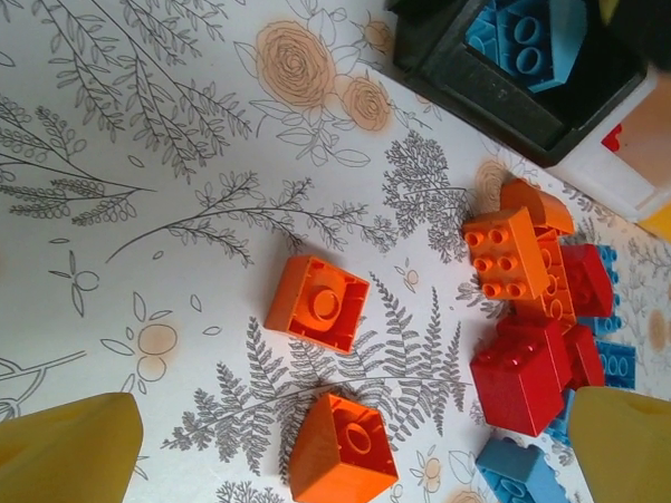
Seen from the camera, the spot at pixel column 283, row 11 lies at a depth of 19.3 cm.
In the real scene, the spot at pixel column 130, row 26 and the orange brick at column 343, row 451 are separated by 17.6 cm, point to point.
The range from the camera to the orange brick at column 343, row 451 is 16.7 cm.
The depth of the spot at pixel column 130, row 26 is 15.7 cm.
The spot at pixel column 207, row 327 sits 16.5 cm from the camera.
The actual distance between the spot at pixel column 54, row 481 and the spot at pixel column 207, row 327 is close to 9.5 cm.
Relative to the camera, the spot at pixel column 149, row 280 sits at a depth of 15.4 cm.
